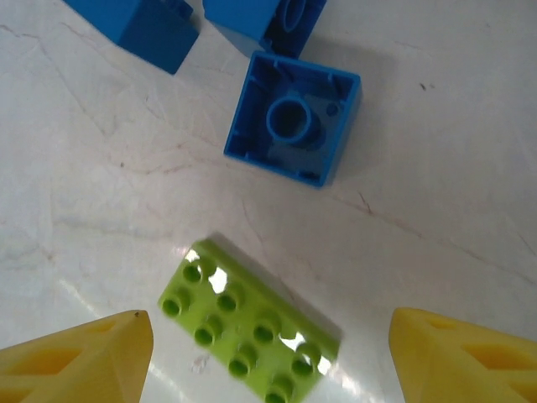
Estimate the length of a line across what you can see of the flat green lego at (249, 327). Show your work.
True size ≈ 6.2 cm
Endpoints: (177, 268), (316, 383)
Apparent size = √((316 − 177)² + (383 − 268)²) = 180 px
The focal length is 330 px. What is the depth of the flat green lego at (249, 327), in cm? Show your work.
Depth = focal length × true size ÷ apparent size = 330 × 6.2 ÷ 180 = 11.4 cm
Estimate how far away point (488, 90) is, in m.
0.096
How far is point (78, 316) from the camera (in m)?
0.153
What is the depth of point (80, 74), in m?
0.145
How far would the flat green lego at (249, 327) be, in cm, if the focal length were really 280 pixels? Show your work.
Depth = focal length × true size ÷ apparent size = 280 × 6.2 ÷ 180 = 9.6 cm
